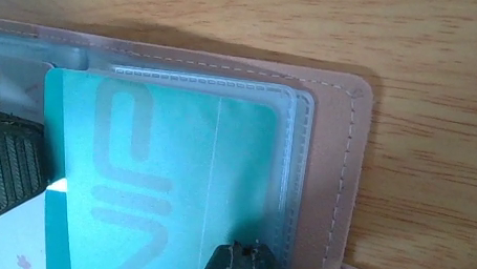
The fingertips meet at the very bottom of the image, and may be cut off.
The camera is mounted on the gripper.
> Is the teal credit card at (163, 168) left or right of the gripper, and by how much? Answer in meters.
left by 0.019 metres
> How much more must the gripper move forward for its fingers to be level with the teal credit card? Answer in meters.
0.011 metres
> Find how much the teal credit card is above or below the end effector axis, per the wrist camera. Answer in meters.
up by 0.020 metres
